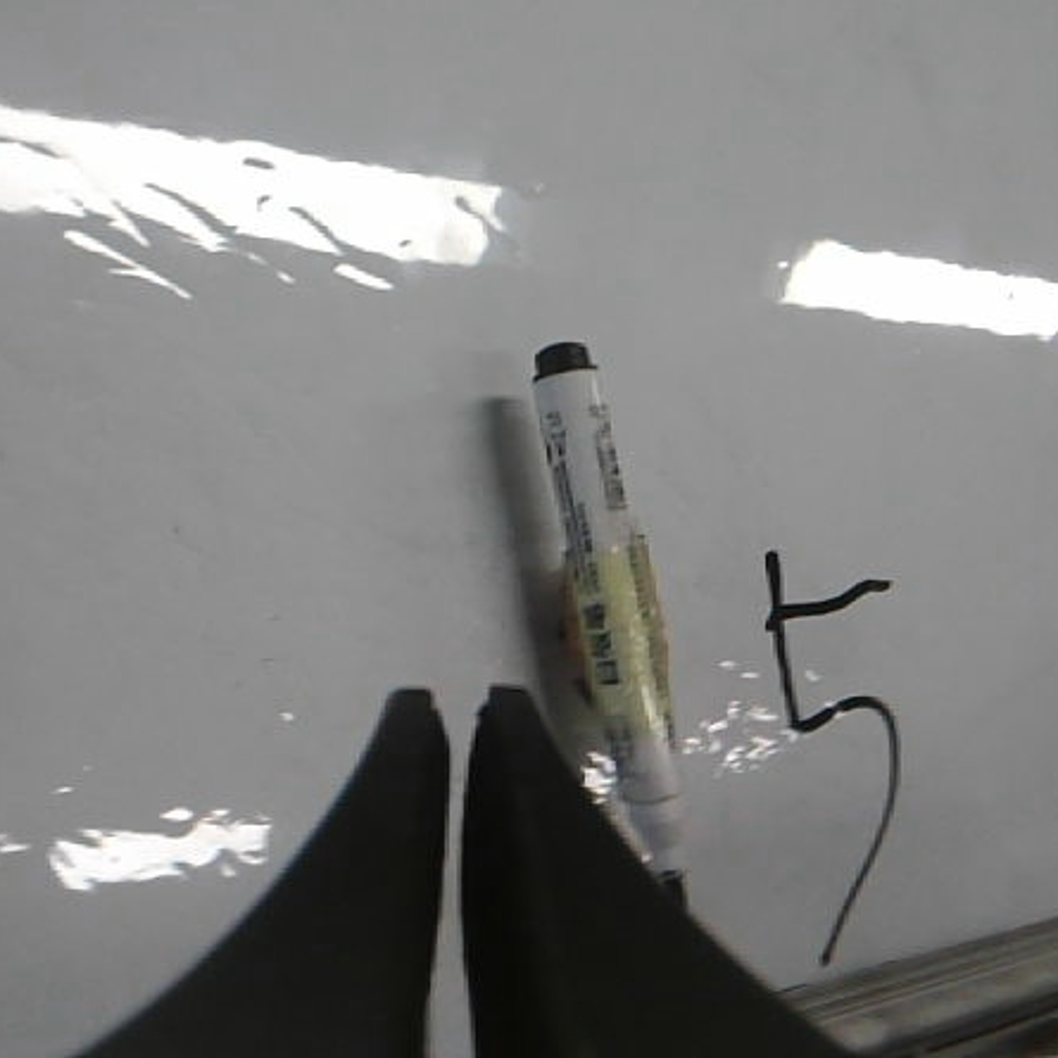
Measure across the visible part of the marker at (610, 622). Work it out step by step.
True size: about 1.9 cm
Endpoints: (579, 629), (658, 612)
Apparent size = sqrt((658 - 579)^2 + (629 - 612)^2) = 81 px
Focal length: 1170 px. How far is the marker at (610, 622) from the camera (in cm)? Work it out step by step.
Distance from the camera = focal length * true size / apparent size = 1170 * 1.9 / 81 = 27.4 cm
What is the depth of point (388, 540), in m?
0.257
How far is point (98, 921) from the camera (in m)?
0.214
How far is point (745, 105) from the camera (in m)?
0.339
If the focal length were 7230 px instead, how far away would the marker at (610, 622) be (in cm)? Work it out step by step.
Distance from the camera = focal length * true size / apparent size = 7230 * 1.9 / 81 = 169.6 cm
